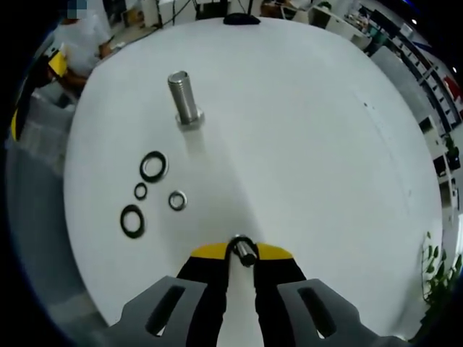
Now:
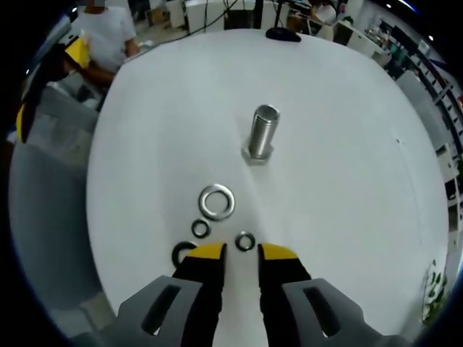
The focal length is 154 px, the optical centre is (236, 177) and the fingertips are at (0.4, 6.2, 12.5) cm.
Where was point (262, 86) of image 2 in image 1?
[222, 69]
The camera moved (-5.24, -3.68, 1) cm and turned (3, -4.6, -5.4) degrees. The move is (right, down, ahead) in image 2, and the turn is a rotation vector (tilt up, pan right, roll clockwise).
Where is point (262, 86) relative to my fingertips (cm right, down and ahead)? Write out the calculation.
Same point in image 1: (222, 69)
Lens distortion: too large to triangulate
Depth by eye: about 19.9 cm
Right of the camera: about 3.9 cm
Down from the camera: about -13.6 cm
Offset = (right, down, depth) - fingertips = (3.9, -13.6, 19.9) - (0.4, 6.2, 12.5) = (3.5, -19.8, 7.4) cm
Between the fingers? no
